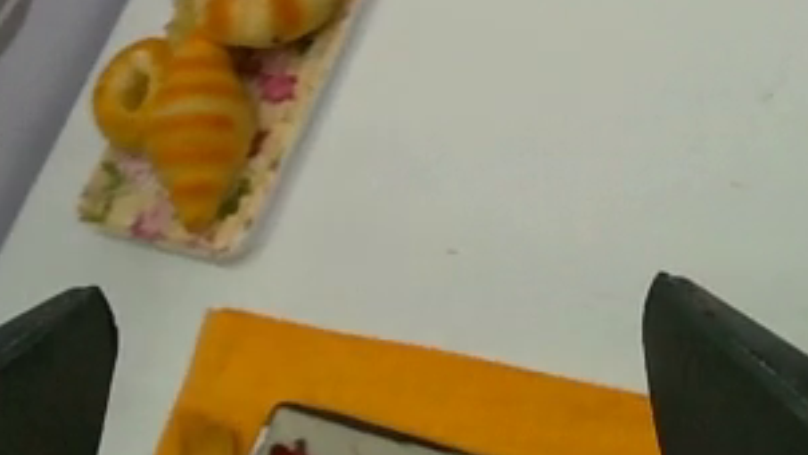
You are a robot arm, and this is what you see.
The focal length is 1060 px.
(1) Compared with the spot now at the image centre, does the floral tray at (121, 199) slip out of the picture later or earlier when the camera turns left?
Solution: Later
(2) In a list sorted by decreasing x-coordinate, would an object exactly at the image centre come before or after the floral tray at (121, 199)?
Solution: Before
